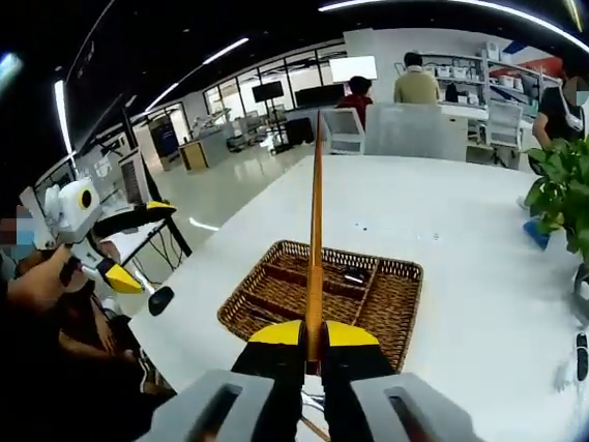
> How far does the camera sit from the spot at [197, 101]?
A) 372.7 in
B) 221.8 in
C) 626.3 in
B)
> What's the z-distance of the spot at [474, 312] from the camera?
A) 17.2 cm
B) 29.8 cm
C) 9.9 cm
B)
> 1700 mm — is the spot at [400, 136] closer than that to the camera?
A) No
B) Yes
B)
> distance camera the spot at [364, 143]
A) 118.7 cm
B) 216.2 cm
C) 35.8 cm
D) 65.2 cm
A)
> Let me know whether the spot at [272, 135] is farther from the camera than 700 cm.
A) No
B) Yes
A)
